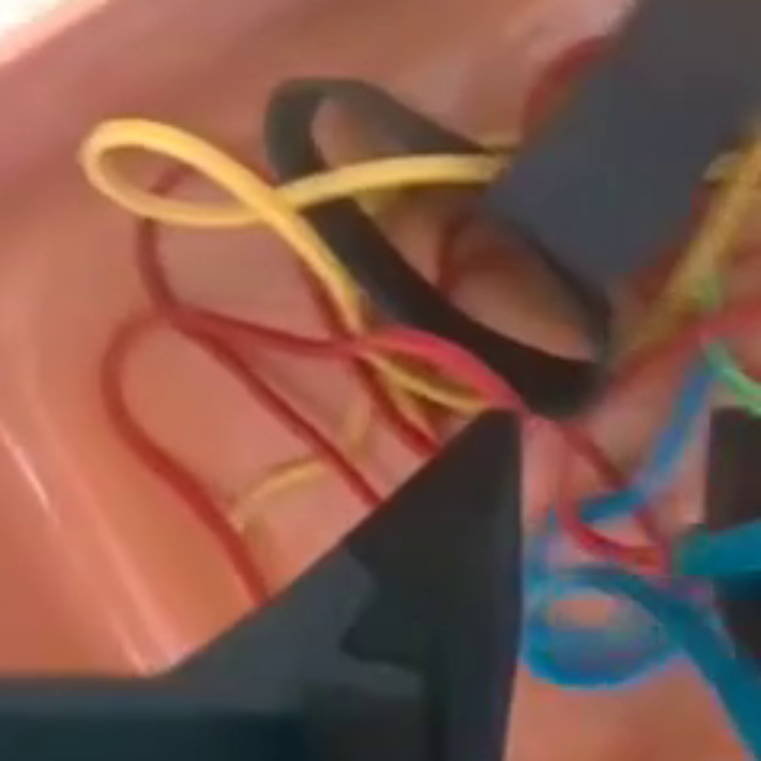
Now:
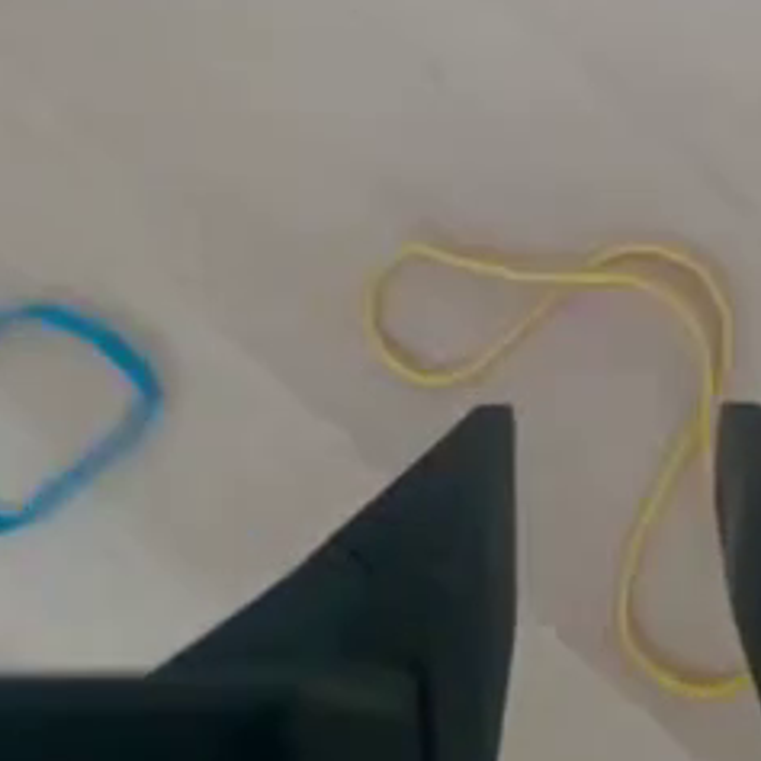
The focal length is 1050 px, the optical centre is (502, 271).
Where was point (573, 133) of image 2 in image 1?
out of view
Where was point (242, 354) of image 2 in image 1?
out of view
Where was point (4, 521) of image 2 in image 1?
out of view
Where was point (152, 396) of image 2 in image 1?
out of view
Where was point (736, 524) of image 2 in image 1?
on the gripper
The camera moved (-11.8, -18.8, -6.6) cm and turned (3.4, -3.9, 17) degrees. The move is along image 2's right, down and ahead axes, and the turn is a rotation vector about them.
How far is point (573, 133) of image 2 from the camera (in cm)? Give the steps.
In image 1: out of view, so can't triangulate
Estimated depth ~ 21.0 cm
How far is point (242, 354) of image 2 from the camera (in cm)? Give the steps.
In image 1: out of view, so can't triangulate
Estimated depth ~ 22.6 cm
